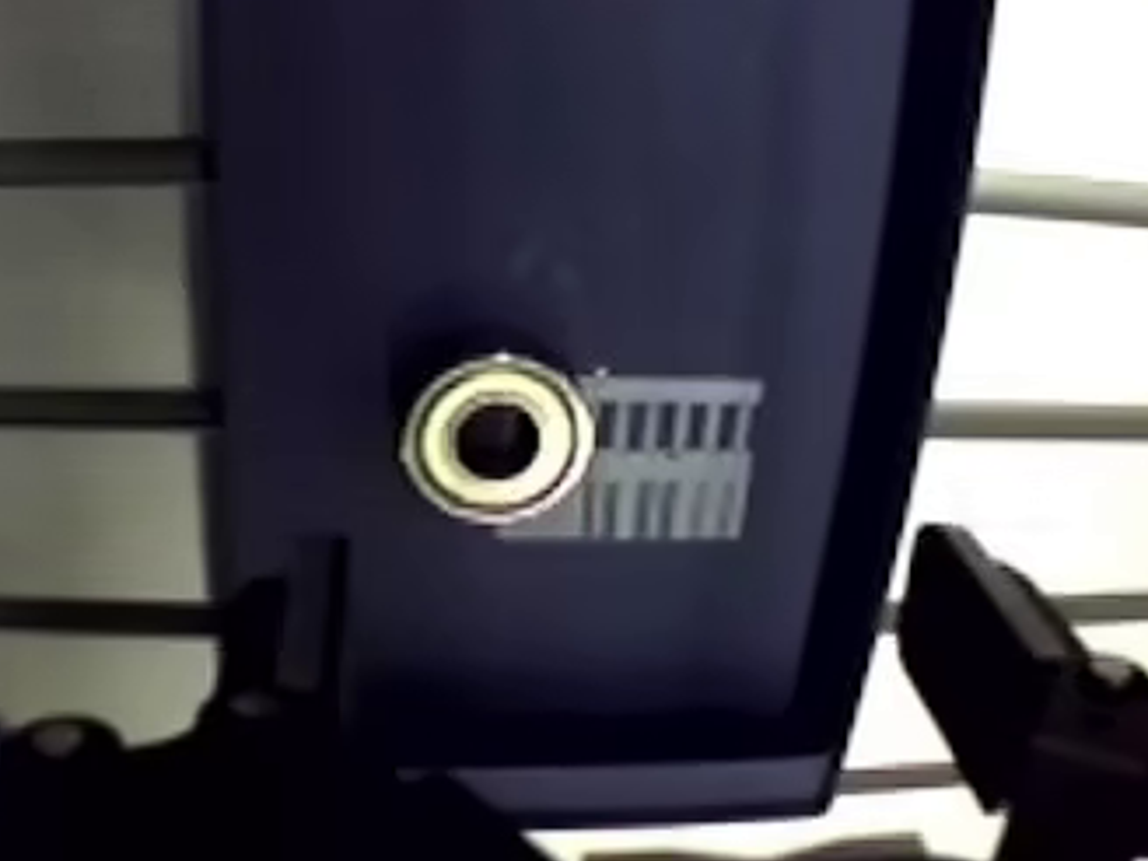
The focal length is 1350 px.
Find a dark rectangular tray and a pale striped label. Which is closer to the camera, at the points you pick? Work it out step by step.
Dark rectangular tray: pixel (603, 68), depth ≈ 22.5 cm
Pale striped label: pixel (680, 456), depth ≈ 25.9 cm
Depths: 22.5 < 25.9
Answer: dark rectangular tray
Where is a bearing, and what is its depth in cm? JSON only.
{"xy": [498, 432], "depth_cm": 25.3}
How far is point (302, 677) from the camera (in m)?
0.13
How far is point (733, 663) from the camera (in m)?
0.28
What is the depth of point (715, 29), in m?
0.22
